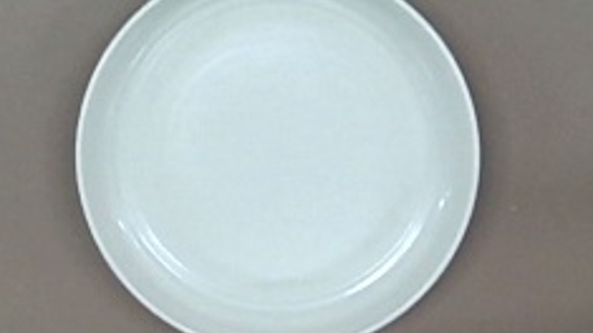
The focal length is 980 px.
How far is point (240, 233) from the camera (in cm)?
51.0
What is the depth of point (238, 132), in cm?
49.6
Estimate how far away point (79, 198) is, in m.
0.512
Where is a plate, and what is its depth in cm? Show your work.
Pixel: (278, 140)
Opposite edges: (76, 156), (478, 156)
Size in pixels = 478 - 76 = 402 px
Real size ≈ 19.8 cm
Depth = focal length × real size / size in pixels = 980 × 19.8 / 402 = 48.3 cm
